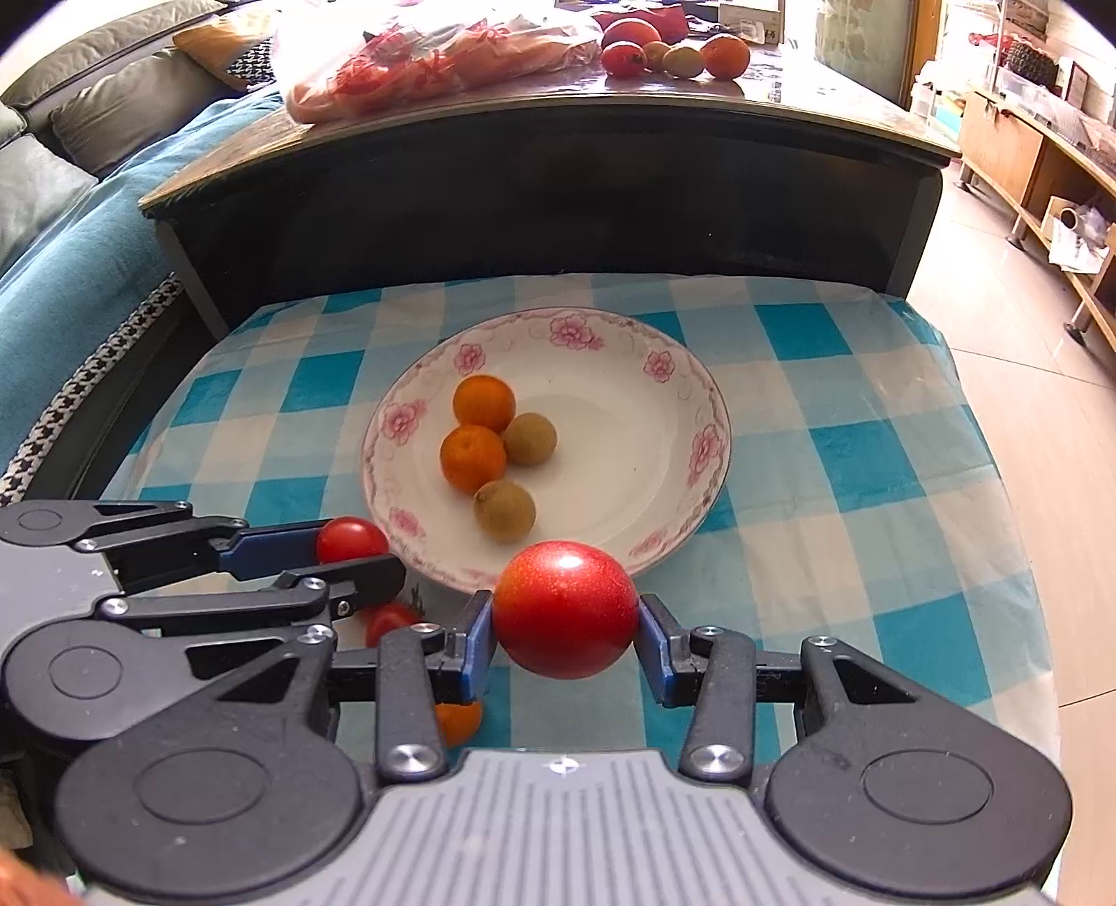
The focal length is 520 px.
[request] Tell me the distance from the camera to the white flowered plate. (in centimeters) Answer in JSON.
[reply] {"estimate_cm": 25.8}
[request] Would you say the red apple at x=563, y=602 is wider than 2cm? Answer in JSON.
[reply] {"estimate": true}
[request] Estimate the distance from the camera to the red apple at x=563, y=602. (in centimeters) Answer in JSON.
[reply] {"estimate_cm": 12.0}
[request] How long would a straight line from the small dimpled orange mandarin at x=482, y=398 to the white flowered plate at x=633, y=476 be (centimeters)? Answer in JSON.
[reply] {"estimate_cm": 8.7}
